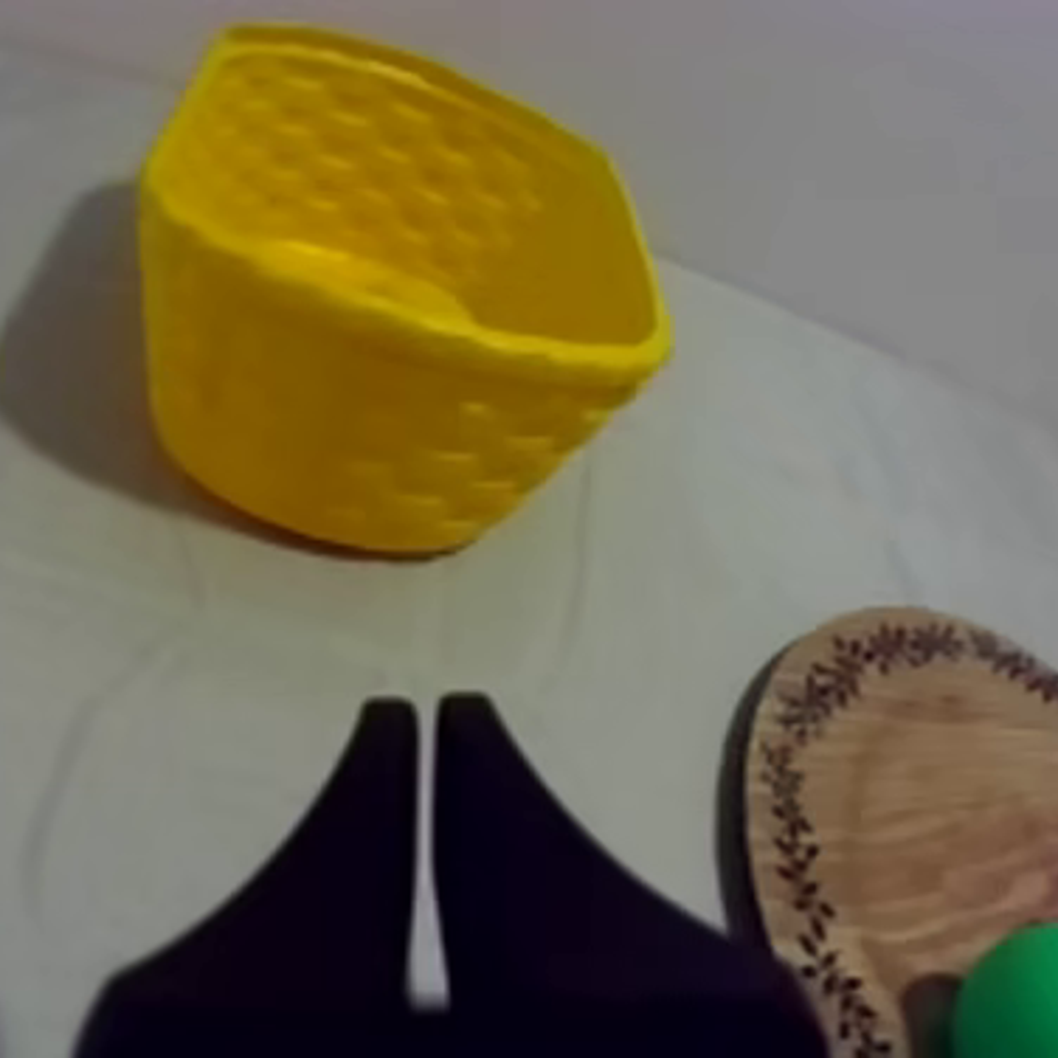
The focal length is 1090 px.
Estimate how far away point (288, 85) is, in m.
0.47
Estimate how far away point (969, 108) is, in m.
0.62
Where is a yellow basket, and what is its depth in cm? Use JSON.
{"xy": [415, 364], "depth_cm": 32.6}
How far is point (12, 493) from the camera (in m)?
0.37
